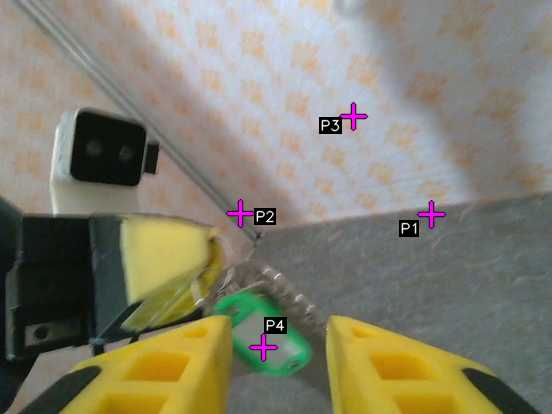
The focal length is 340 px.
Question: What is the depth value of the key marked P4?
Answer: about 13.4 cm

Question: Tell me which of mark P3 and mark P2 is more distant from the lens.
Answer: mark P2

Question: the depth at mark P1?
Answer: about 60.6 cm

